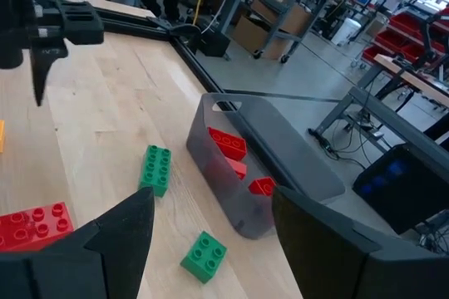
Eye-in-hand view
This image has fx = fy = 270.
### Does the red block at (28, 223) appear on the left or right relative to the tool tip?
Left.

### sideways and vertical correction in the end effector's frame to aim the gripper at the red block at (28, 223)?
Move 144 millimeters left and 81 millimeters down.

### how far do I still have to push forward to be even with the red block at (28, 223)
About 94 millimeters along the axis.

